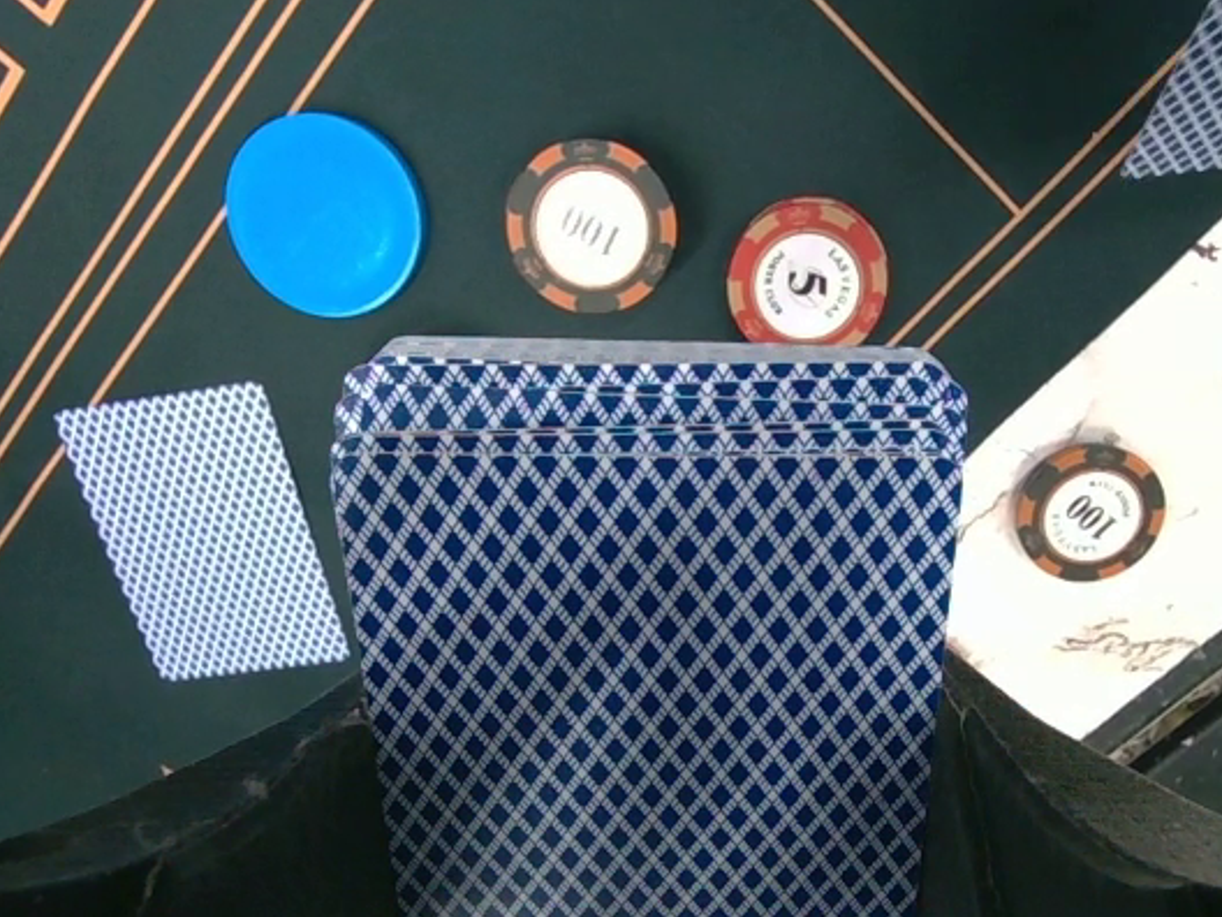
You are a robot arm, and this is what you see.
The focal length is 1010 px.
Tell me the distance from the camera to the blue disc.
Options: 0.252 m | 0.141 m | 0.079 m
0.252 m
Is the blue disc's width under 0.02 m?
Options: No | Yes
No
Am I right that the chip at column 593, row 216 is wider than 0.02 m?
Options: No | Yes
Yes
